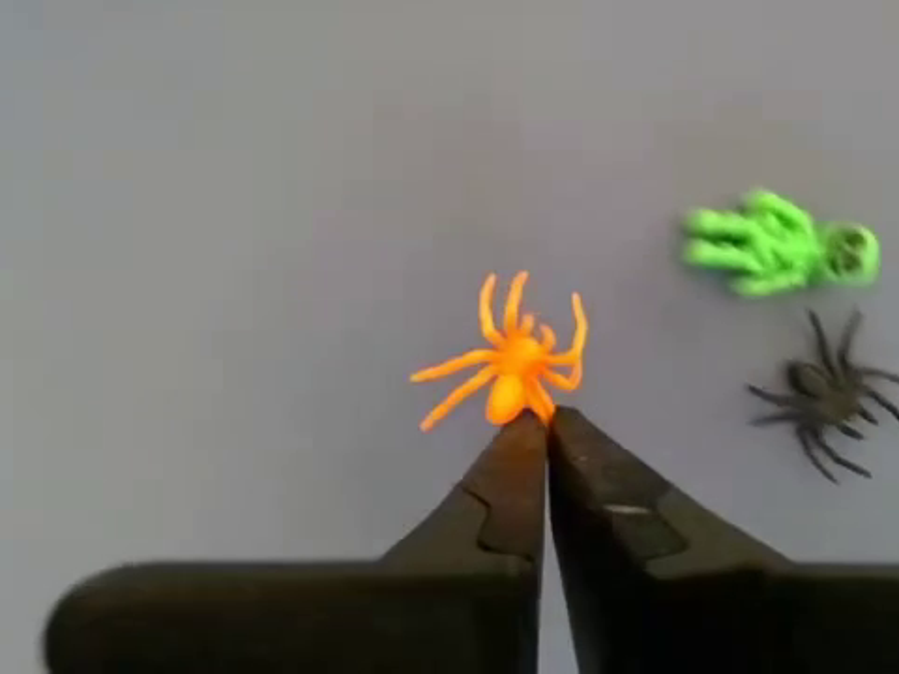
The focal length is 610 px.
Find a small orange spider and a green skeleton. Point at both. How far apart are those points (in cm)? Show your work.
Small orange spider: pixel (519, 362), depth: about 12.5 cm
Green skeleton: pixel (789, 253), depth: about 12.1 cm
Offset across the image: about 5.8 cm
Depth offset = 12.5 - 12.1 = 0.4 cm
Straight-line distance = sqrt(offset across the image^2 + depth offset^2) = sqrt(5.8^2 + 0.4^2) = 5.8 cm
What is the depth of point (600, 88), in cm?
12.6
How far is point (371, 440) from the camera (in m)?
0.13
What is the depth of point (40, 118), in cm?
12.7
